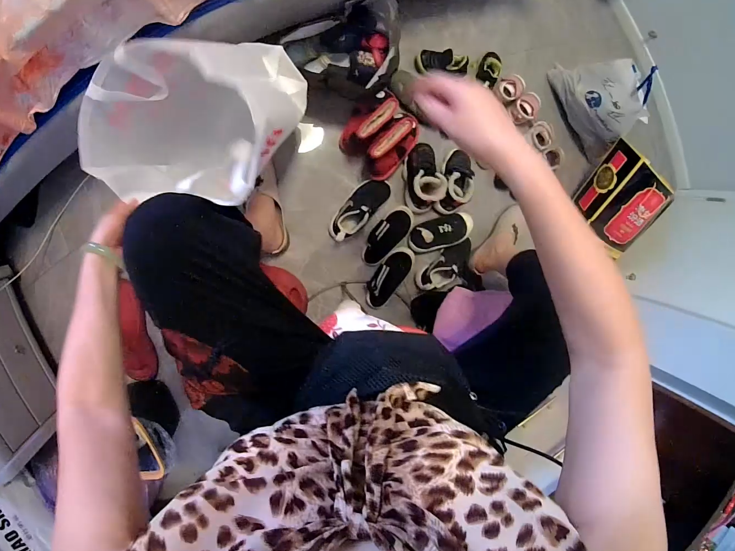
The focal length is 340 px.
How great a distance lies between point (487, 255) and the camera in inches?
32.08

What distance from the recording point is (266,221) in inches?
25.86

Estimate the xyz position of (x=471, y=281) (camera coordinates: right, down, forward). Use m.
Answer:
(0.284, 0.018, 0.894)

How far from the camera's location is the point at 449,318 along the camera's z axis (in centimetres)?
81.6

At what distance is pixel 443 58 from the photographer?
29.18 inches

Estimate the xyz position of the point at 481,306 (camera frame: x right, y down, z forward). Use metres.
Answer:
(0.304, 0.083, 0.862)

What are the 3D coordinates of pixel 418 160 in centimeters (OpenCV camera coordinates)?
(12.4, -26.6, 75.4)

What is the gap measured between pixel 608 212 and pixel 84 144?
1.273 m

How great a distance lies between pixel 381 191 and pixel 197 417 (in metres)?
0.803

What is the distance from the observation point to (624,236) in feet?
2.771

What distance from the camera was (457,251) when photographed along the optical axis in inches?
33.83

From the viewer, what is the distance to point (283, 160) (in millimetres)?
760

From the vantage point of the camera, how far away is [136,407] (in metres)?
0.953

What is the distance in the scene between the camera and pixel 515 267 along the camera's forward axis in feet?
2.185

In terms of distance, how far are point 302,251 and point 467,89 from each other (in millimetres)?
586
